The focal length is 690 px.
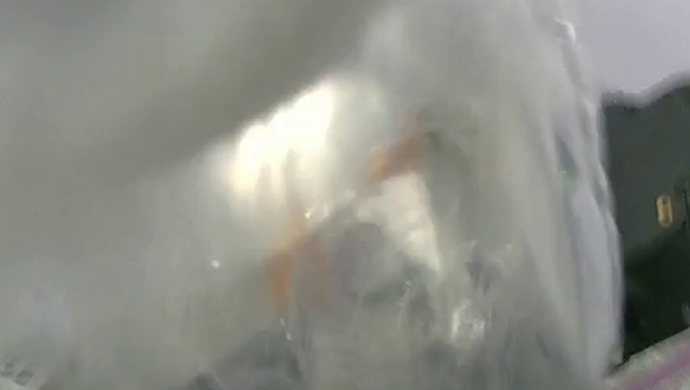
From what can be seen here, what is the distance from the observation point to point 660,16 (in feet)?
2.395

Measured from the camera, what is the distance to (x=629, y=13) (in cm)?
75.2

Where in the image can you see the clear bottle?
(283, 177)

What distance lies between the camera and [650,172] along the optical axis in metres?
0.204

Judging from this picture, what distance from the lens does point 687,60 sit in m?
0.739

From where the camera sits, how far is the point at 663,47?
2.459 feet

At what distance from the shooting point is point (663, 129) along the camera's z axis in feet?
0.675
